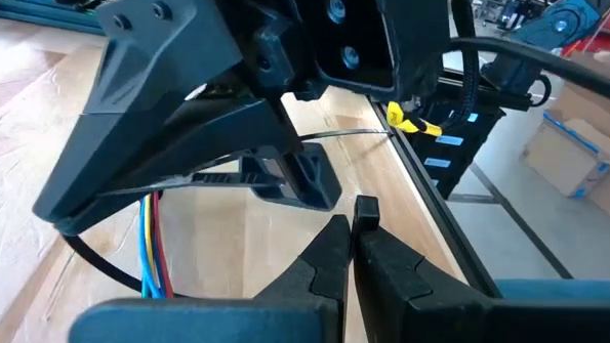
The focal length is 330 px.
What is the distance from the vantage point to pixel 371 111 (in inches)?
14.91

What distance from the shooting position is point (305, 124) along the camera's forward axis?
1.054 ft

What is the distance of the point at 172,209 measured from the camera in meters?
0.204

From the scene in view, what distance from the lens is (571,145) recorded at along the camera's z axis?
91.34 inches

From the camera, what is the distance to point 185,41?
0.106 meters

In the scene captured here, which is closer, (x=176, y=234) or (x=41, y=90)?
(x=176, y=234)

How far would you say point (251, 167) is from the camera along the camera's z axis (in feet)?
0.627

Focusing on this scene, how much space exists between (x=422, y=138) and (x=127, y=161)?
1.520 ft

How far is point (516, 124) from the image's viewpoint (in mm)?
3040

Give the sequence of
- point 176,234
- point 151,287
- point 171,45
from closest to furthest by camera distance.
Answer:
point 171,45 < point 151,287 < point 176,234

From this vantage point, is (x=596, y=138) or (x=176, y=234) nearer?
(x=176, y=234)

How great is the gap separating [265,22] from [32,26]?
1.223 ft

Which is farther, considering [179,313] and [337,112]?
[337,112]

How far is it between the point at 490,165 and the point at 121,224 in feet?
8.279

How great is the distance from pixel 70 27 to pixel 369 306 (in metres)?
0.440

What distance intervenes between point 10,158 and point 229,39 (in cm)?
18.8

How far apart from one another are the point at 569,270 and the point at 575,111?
167.9 centimetres

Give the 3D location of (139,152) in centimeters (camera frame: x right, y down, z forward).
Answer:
(-5.4, -0.6, 11.1)

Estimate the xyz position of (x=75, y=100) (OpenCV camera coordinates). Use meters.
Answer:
(-0.183, -0.057, 0.270)

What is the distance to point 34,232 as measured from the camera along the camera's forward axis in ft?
0.564

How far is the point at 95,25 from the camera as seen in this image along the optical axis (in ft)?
1.221

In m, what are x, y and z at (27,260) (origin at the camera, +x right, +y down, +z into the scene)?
(-0.132, 0.042, 0.160)

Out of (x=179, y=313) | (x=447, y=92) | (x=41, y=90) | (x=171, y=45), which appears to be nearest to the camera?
(x=179, y=313)
